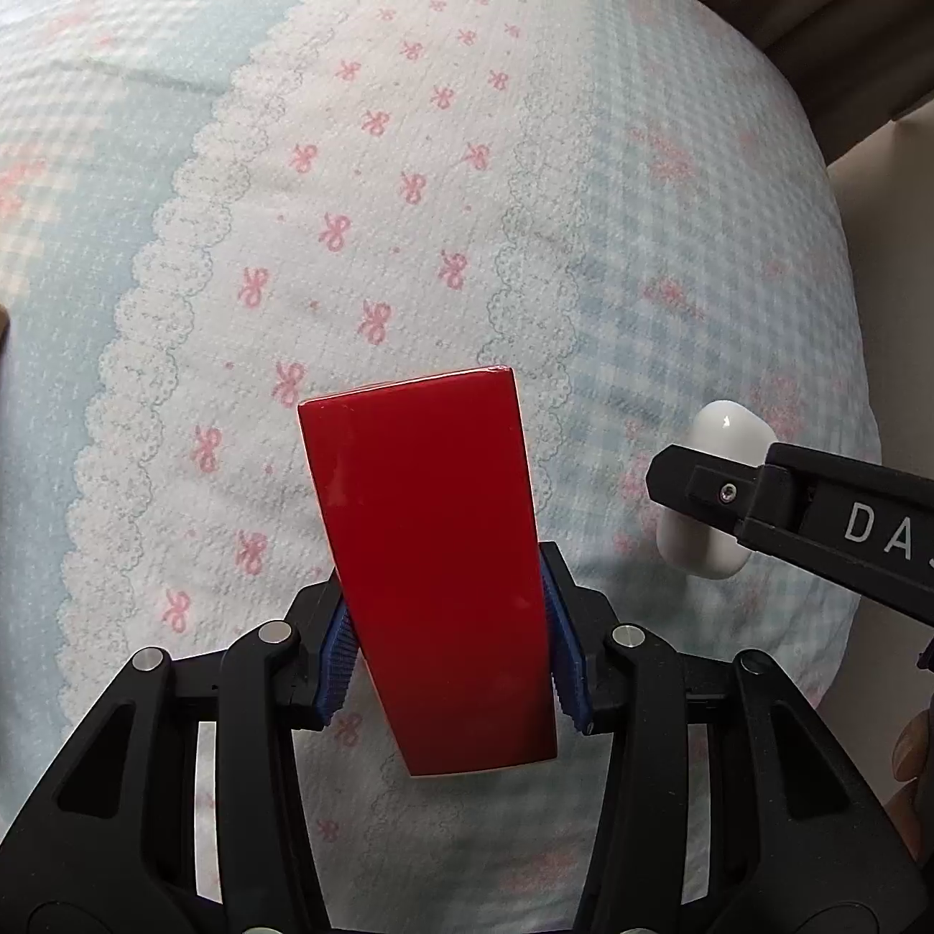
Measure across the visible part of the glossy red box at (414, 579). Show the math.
True size ≈ 3.9 cm
Opposite edges: (343, 591), (539, 560)
Size in the image = √((539 − 343)² + (591 − 560)²) = 198 px
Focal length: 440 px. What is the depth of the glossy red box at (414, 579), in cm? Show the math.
Distance = focal length × true size ÷ size in the image = 440 × 3.9 ÷ 198 = 8.7 cm
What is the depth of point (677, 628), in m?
0.179
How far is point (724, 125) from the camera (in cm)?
22.2
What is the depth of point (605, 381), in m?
0.177
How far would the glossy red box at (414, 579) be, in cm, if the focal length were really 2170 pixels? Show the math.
Distance = focal length × true size ÷ size in the image = 2170 × 3.9 ÷ 198 = 42.7 cm
